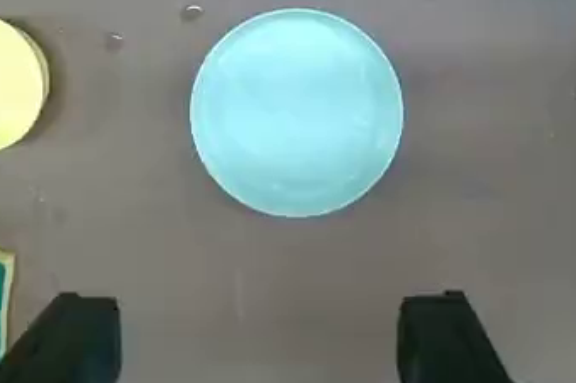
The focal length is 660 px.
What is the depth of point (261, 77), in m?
0.578
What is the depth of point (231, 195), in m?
0.600
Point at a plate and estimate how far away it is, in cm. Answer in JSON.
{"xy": [297, 114], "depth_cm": 58.4}
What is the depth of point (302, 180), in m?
0.592
